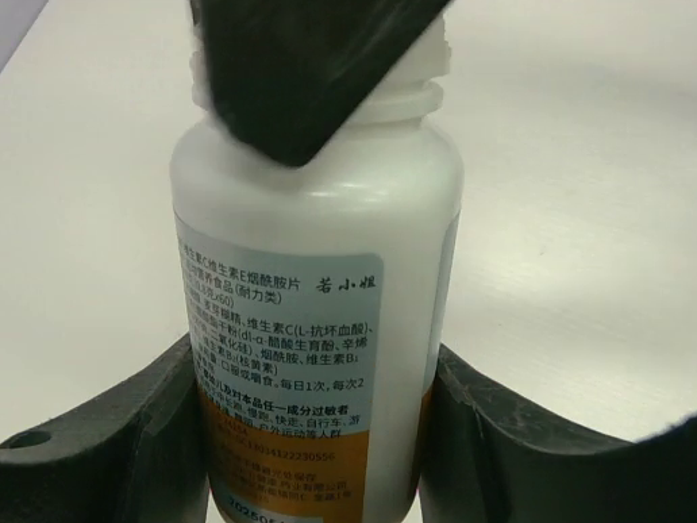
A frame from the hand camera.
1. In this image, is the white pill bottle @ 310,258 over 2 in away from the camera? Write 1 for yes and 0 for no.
1
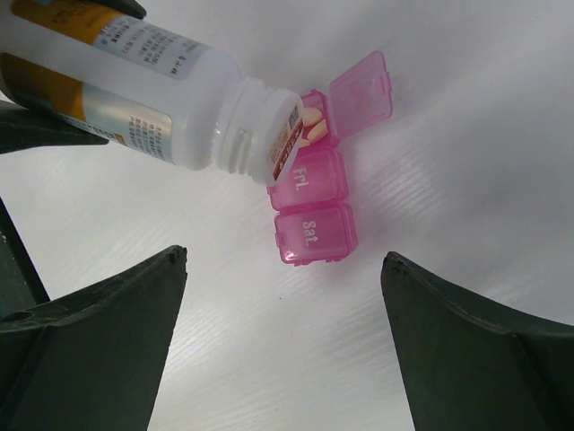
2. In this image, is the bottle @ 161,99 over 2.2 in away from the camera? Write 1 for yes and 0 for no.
1
